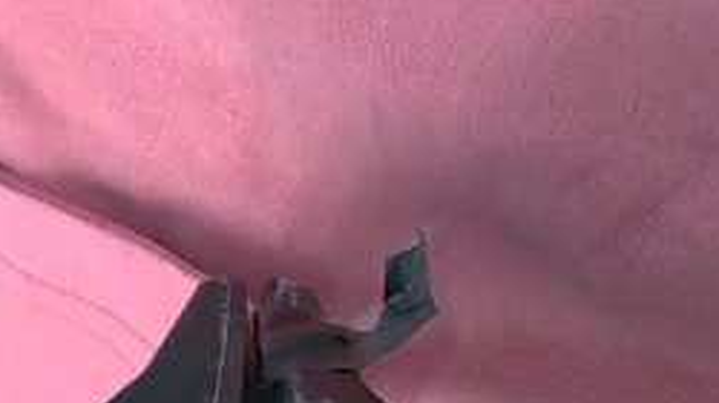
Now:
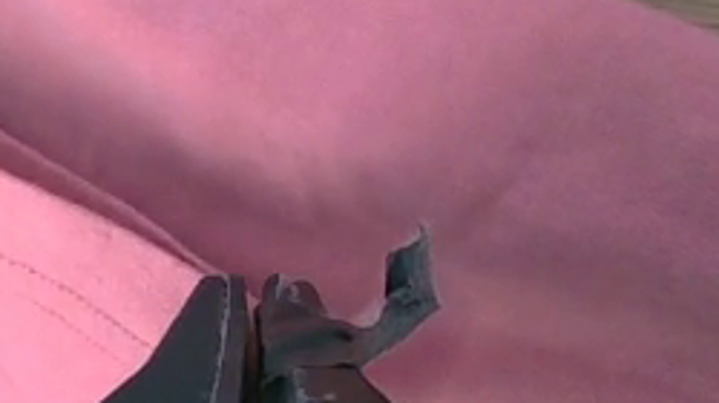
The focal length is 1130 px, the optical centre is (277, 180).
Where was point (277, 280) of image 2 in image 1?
moved
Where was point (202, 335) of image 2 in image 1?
on the gripper
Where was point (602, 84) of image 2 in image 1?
out of view
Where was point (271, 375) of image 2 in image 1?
on the gripper
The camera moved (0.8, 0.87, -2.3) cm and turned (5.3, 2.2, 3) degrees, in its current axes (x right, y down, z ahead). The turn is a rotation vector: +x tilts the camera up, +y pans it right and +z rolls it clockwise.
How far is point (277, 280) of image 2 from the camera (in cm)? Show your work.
Match in image 1: it moved, so can't triangulate
Depth by eye ≈ 15.3 cm
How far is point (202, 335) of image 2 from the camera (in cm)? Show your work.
Match in image 1: it moves with the camera, so can't triangulate
Depth by eye ≈ 12.3 cm
